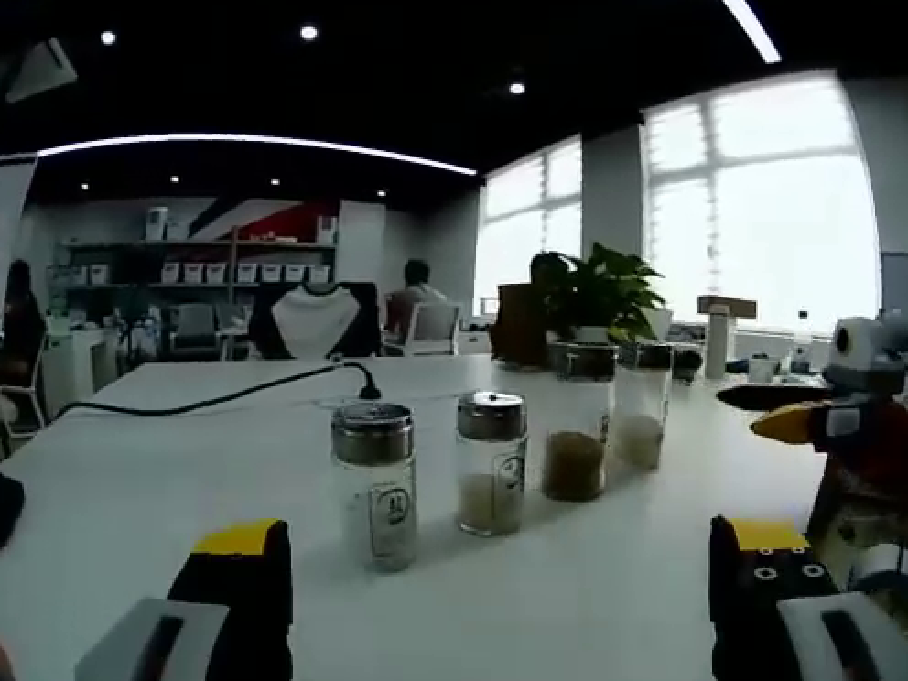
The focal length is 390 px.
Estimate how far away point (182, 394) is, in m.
0.49
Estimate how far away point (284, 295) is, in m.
1.15
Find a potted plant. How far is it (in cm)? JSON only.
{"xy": [597, 297], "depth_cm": 99.7}
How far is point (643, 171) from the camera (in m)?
2.56
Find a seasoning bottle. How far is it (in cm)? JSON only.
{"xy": [370, 431], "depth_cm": 17.1}
